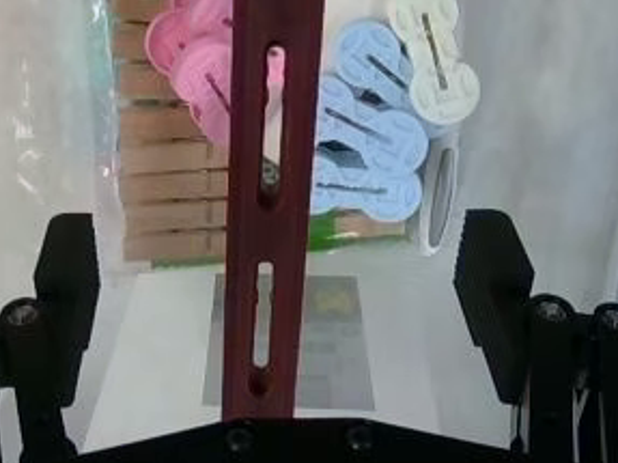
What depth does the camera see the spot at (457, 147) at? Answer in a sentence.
Its depth is about 35.8 cm.

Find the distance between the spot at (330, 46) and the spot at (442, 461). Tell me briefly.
~21.8 cm

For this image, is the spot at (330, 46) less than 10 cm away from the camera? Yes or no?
no

